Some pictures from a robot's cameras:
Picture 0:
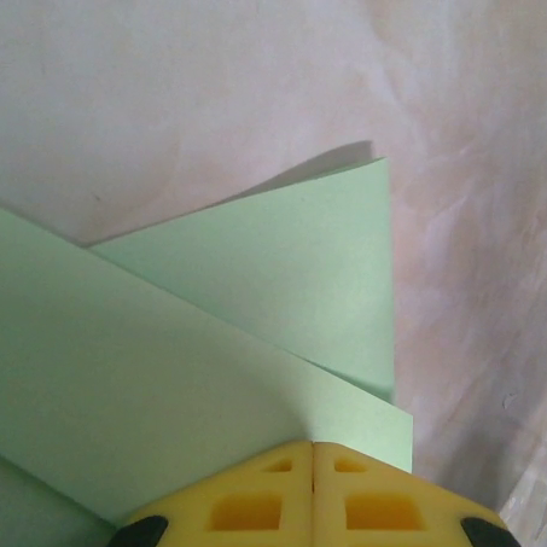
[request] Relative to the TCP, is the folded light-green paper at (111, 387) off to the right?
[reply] Nope.
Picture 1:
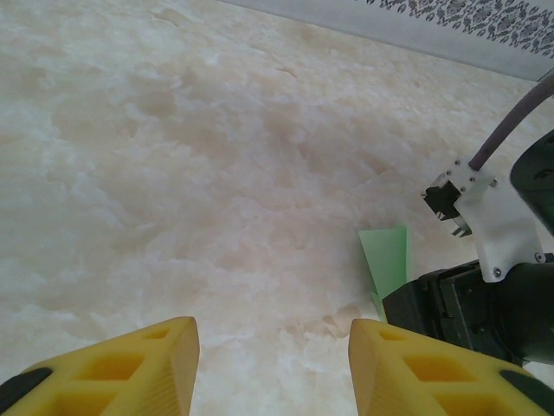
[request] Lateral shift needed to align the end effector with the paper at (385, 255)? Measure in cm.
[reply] right: 11.5
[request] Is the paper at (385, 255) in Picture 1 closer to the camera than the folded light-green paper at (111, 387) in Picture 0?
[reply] Nope.
